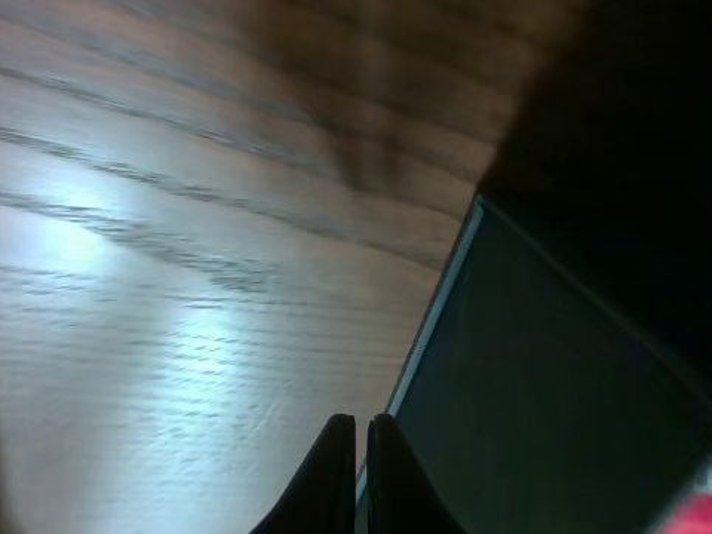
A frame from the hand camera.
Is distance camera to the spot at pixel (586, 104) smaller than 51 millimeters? No.
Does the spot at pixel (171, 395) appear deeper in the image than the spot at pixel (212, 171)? Yes.
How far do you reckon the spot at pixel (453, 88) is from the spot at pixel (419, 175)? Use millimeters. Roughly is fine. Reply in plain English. Taking depth into account, the spot at pixel (453, 88) and the spot at pixel (419, 175) are 22 millimeters apart.
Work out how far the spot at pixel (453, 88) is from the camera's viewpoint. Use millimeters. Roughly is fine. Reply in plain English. Measured from the camera, the spot at pixel (453, 88) is 113 millimeters away.
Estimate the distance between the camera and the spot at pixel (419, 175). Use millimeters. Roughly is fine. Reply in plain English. The spot at pixel (419, 175) has a depth from the camera of 122 millimeters.
